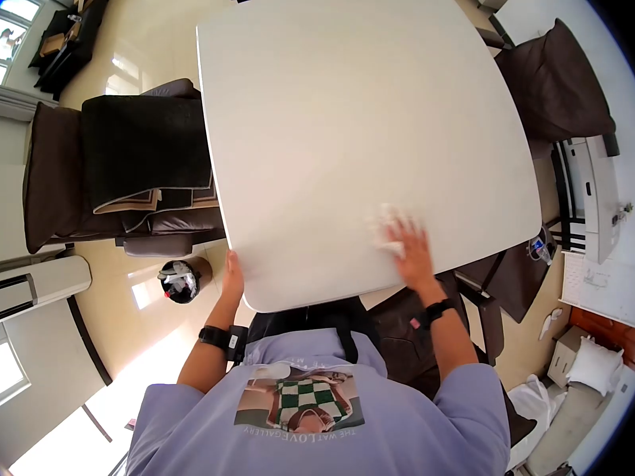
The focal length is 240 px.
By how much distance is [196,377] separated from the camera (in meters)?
0.33

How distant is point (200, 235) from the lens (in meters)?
0.84

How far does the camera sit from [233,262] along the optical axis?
0.49 m

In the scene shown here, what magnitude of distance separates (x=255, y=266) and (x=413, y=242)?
39.1 cm

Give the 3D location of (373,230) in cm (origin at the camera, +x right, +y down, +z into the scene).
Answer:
(13.1, -1.7, 55.7)

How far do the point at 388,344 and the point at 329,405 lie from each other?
748 millimetres

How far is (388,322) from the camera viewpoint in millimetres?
917

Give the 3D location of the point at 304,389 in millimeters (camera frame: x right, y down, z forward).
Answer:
(-11, 173, 238)

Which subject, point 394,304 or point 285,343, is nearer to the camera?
point 285,343

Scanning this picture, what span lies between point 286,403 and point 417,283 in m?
0.40

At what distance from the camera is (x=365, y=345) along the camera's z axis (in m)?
0.46

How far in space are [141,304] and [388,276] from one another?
187.11 inches

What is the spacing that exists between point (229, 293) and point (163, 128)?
636mm

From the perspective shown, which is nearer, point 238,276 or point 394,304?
point 238,276

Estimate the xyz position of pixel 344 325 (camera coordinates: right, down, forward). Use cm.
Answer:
(5.9, 18.3, 48.9)

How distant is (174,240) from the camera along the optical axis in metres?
0.65

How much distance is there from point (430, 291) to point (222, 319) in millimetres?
434

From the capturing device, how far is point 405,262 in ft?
1.76

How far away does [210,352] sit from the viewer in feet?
1.19

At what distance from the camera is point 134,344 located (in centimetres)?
175.2
